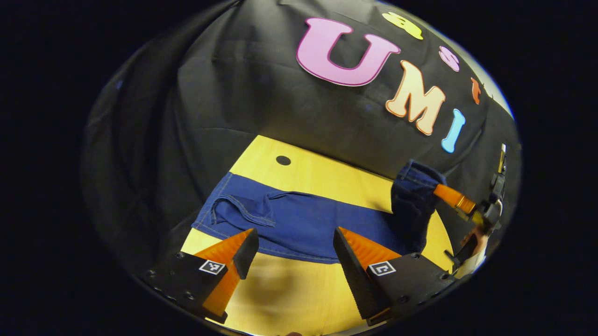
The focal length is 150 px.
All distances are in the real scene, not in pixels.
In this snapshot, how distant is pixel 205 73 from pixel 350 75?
53.8 cm

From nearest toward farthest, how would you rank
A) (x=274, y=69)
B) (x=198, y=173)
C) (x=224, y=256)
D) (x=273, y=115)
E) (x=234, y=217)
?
1. (x=224, y=256)
2. (x=234, y=217)
3. (x=274, y=69)
4. (x=273, y=115)
5. (x=198, y=173)

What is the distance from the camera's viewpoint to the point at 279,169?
49.3cm

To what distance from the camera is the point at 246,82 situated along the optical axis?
0.43 meters

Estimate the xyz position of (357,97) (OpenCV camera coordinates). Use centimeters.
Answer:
(19.3, -27.8, 41.8)

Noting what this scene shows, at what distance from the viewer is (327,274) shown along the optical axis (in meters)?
0.25

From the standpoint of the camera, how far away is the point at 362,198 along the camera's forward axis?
48.6 cm

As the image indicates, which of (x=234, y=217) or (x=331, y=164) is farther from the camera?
(x=331, y=164)

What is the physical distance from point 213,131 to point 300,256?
0.63 m

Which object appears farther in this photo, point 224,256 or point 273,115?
point 273,115

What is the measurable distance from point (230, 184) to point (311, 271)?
1.033 ft

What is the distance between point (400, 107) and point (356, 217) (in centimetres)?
45.7

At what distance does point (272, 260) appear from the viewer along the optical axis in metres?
0.25

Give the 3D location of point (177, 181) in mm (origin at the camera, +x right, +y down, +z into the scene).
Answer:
(-598, 60, 556)

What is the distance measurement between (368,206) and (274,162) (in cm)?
37.1

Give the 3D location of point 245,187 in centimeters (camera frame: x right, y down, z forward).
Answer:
(-14.3, 4.9, 37.6)

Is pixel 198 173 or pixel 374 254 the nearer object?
pixel 374 254

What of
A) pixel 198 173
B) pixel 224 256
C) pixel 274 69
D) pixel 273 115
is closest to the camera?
pixel 224 256

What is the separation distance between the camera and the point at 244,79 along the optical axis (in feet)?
1.37

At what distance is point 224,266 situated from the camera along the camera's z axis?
6.4 centimetres

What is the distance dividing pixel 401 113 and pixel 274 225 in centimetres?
57.8

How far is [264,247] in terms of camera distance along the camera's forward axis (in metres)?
0.27

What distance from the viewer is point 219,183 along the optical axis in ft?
1.18
